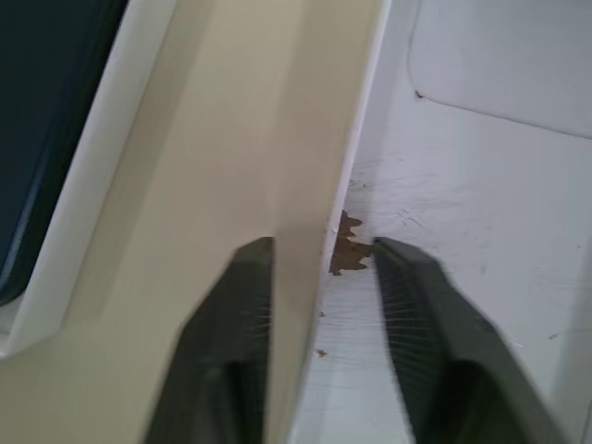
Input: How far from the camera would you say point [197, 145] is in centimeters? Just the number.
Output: 11.2
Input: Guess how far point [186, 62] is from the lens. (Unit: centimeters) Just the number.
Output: 11.4
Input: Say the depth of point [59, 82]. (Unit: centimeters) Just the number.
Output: 9.2
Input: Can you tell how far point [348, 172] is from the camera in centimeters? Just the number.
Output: 11.1
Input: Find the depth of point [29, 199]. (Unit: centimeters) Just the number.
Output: 8.9
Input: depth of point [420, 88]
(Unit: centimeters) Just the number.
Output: 11.4
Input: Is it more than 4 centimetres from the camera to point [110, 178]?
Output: Yes.
